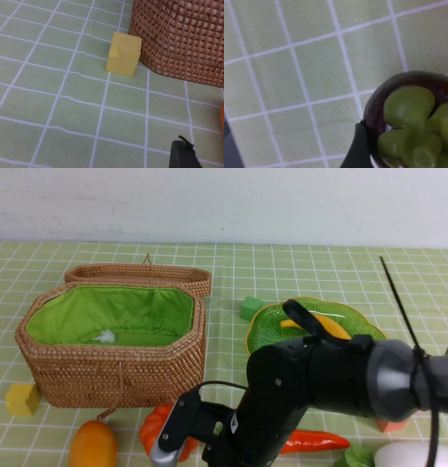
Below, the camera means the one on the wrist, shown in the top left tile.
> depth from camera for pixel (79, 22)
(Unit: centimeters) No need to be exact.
38
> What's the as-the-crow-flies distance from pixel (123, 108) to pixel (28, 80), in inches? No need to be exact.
4
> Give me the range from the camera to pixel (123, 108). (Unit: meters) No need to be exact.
0.27
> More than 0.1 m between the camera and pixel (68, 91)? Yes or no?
Yes
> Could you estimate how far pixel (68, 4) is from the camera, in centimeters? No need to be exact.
41
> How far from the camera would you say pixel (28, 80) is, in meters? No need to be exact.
0.28
